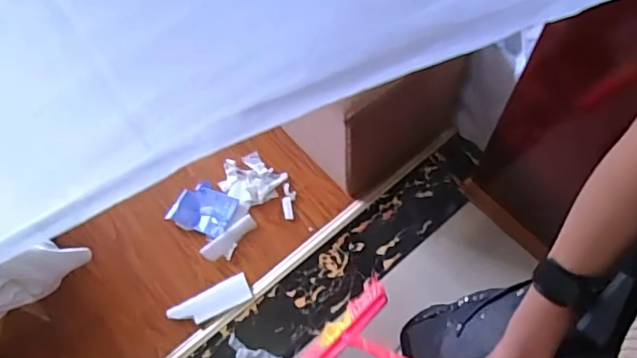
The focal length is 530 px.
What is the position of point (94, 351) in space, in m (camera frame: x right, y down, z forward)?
(-0.623, 0.479, 1.463)

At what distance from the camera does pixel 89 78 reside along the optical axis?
50.4 centimetres

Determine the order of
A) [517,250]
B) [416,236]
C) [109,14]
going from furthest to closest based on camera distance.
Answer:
1. [416,236]
2. [517,250]
3. [109,14]

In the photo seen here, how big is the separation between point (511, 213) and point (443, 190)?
21.9cm

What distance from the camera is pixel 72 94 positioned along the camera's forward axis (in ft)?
1.656

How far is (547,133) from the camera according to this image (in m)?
1.500

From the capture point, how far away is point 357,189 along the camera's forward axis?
5.253 ft

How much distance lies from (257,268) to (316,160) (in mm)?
375

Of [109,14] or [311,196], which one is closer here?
[109,14]

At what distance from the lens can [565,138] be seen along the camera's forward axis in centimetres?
151.4

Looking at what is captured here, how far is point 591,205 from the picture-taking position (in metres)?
0.482

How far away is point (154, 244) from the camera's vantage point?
154.5cm

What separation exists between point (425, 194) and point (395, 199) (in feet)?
0.308

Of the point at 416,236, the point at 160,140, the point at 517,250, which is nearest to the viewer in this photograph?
the point at 160,140

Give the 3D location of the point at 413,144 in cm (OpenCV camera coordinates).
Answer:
(29.5, -10.6, 162.4)

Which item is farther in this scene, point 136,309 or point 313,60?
point 136,309

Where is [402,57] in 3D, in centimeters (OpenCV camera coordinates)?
(10.3, -14.9, 64.7)

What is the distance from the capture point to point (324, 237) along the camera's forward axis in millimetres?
1557

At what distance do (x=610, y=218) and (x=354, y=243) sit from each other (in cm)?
109.3

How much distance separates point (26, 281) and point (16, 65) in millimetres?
860

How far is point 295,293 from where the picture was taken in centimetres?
148.6

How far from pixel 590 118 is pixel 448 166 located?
0.419m
